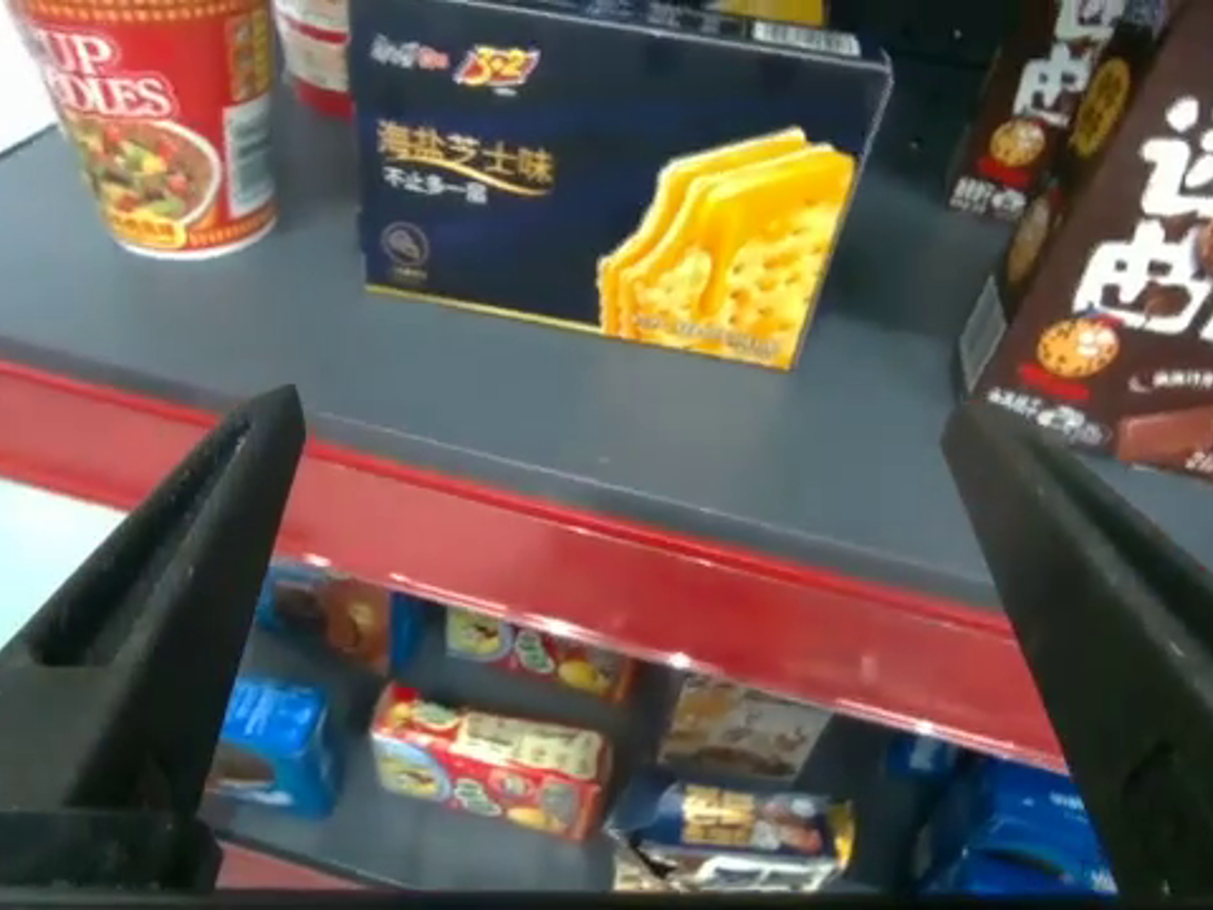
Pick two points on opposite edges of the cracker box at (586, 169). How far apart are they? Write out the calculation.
Physical span: about 15.7 cm
Endpoints: (359, 139), (847, 205)
Span in pixels = sqrt((847 - 359)^2 + (205 - 139)^2) = 492 px
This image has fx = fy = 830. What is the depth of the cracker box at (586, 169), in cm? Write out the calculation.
Depth = focal length * physical span / span in pixels = 830 * 15.7 / 492 = 26.5 cm
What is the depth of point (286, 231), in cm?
33.3
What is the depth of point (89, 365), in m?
0.271
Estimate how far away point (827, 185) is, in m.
0.249
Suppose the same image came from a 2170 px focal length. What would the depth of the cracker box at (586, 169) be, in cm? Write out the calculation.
Depth = focal length * physical span / span in pixels = 2170 * 15.7 / 492 = 69.2 cm
